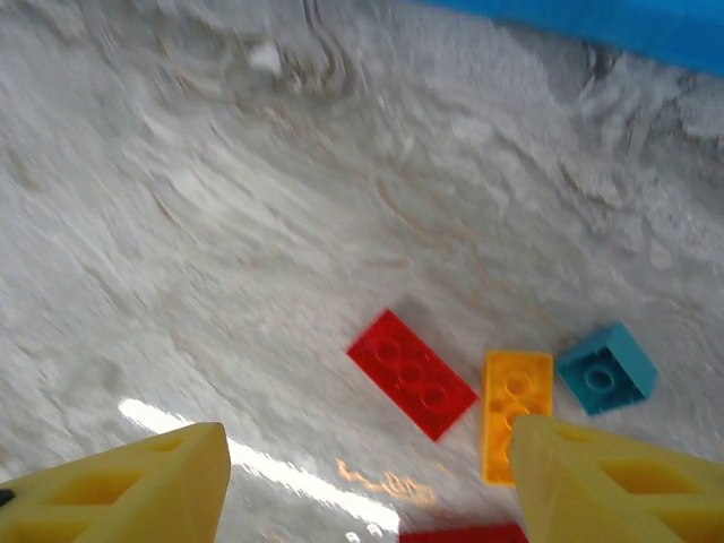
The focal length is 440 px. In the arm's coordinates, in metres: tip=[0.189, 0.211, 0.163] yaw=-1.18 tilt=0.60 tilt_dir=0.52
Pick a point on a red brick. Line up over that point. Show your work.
Red brick: pixel (411, 373)
Going straight down, the gripper lands at: (391, 382)
Error right in the picture ≈ 0.010 m
Error up in the picture ≈ 0.004 m
Picture right, in the arm's axes = (cos(yaw), sin(yaw)) = (cos(-1.18), sin(-1.18)) = (0.381, -0.925)
Picture up, in the arm's axes = (-sin(yaw), cos(yaw)) = (0.925, 0.381)
Move = error right · picture right + error up · picture up = 0.010 · (0.381, -0.925) + 0.004 · (0.925, 0.381) = (0.008, -0.008) m
New position = tip + move = (0.189, 0.211) + (0.008, -0.008) = (0.197, 0.203) m
Distance to move = √(0.008² + (-0.008)²) = 0.011 m
Lined up to begin with (within 0.02 m)? 0.011 < 0.02, so yes
